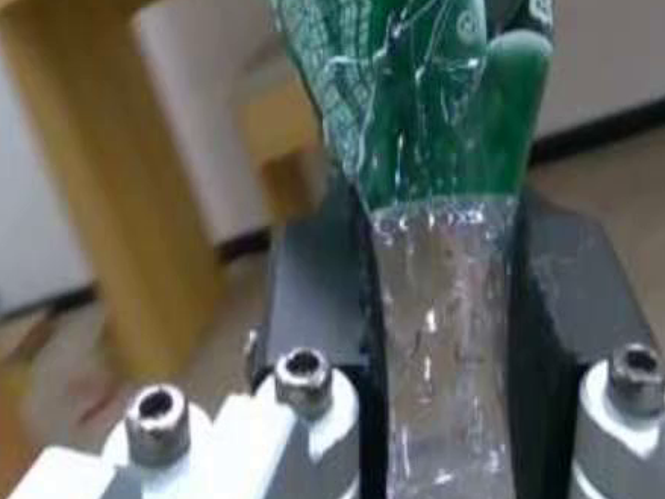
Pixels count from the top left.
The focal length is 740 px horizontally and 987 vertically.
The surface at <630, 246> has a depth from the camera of 128 centimetres.
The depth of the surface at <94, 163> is 146 centimetres.
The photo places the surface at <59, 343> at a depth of 211 centimetres.
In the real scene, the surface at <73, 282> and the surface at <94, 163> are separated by 80 centimetres, point to point.
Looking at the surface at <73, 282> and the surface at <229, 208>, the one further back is the surface at <73, 282>.
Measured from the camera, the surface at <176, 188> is 169 centimetres away.
